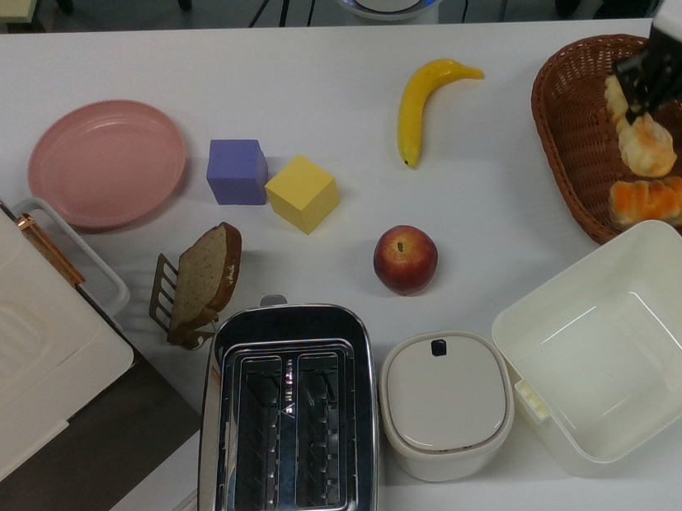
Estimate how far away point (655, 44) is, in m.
0.776
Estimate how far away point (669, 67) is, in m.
0.795
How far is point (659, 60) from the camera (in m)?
0.793
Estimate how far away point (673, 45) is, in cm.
75.8
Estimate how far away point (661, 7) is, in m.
0.683
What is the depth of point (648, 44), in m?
0.786
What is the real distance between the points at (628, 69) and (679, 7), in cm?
12.3
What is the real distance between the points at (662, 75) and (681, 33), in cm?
11.5
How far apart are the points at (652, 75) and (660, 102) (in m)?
0.054
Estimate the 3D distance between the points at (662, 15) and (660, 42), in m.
0.084
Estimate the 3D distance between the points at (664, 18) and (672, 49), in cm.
8.0
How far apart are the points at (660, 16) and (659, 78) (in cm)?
12.7
